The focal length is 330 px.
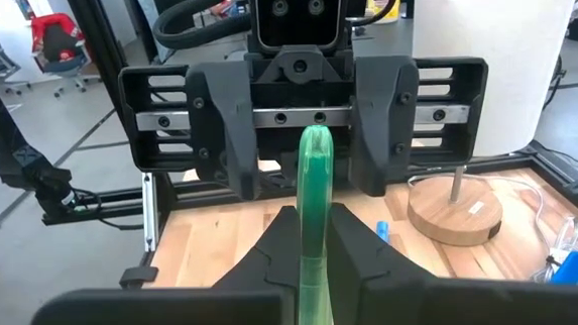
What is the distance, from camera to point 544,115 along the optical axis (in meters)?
2.41

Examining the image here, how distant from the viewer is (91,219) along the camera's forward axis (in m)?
0.69

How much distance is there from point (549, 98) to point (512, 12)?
2902 mm

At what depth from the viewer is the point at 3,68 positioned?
13.857 feet

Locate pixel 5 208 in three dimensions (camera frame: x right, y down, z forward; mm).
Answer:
(-1995, 323, 2192)

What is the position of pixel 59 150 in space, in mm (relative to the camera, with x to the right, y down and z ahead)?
(-2086, -105, 2853)

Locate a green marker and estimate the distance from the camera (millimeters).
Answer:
[315, 212], 98 millimeters

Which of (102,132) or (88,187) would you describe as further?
(102,132)

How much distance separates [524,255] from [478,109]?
435 mm

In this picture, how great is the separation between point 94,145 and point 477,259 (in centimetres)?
319.1

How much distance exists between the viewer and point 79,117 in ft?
11.51

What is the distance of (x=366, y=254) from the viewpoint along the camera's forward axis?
71mm

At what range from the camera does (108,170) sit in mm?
2496

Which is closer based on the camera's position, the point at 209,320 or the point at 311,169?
the point at 209,320

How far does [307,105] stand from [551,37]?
323mm

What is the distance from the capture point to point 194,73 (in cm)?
14.7

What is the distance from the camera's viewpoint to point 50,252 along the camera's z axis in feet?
5.93

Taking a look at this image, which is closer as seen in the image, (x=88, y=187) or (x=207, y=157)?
(x=207, y=157)
